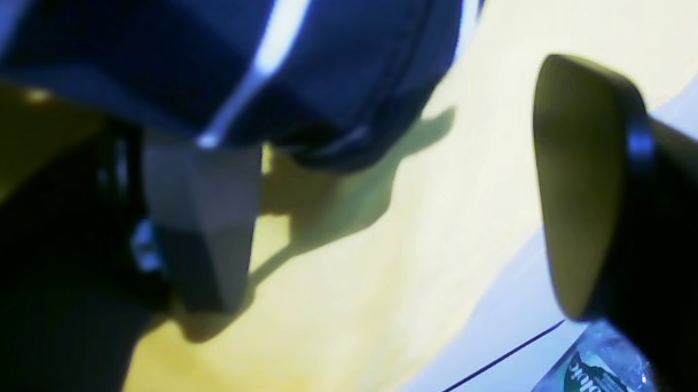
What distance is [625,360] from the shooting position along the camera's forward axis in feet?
1.35

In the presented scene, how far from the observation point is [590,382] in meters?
0.41

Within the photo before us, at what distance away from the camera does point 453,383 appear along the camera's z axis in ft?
1.05

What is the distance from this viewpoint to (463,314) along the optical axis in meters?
0.26

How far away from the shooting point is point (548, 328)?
36.1 cm
